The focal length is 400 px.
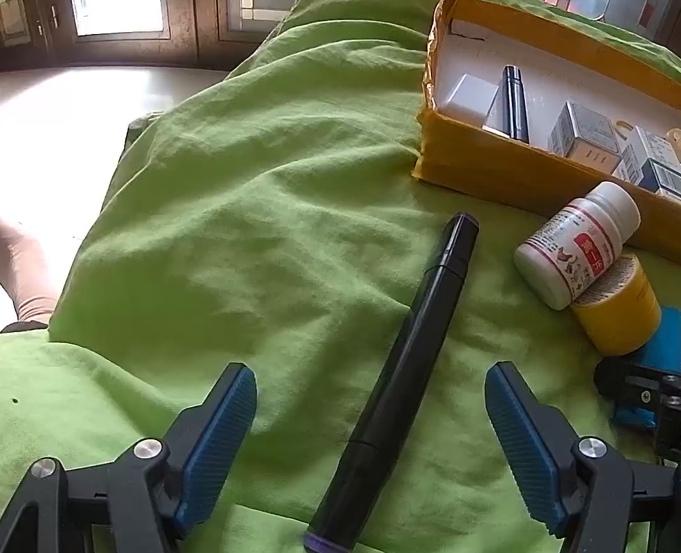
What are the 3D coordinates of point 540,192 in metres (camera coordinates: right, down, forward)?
(0.099, -0.042, 0.178)

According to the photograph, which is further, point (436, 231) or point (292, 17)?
point (292, 17)

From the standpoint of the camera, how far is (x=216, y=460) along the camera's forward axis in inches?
3.27

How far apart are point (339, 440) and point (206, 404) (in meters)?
0.049

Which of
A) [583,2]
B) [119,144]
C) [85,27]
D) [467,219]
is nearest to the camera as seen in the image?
[467,219]

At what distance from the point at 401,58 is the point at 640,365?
25.1cm

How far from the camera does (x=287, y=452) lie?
0.378 feet

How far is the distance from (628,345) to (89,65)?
1.891 m

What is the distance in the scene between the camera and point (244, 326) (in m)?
0.131

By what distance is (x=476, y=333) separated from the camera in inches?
5.99

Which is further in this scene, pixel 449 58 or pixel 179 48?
pixel 179 48

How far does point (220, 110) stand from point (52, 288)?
2.941ft

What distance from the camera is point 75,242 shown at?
2.810ft

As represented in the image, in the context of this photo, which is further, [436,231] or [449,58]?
[449,58]

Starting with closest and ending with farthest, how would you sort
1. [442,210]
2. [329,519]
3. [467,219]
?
1. [329,519]
2. [467,219]
3. [442,210]

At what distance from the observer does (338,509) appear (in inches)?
3.91

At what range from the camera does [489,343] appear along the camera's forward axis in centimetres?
15.1

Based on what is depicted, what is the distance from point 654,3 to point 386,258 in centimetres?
115.6

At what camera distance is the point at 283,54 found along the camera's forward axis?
0.834 ft

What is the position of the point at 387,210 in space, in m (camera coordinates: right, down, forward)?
(0.021, -0.029, 0.176)

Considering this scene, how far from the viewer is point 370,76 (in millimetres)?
229

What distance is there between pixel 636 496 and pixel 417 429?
0.079 meters

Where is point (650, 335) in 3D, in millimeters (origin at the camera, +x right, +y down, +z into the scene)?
(134, 27, 133)
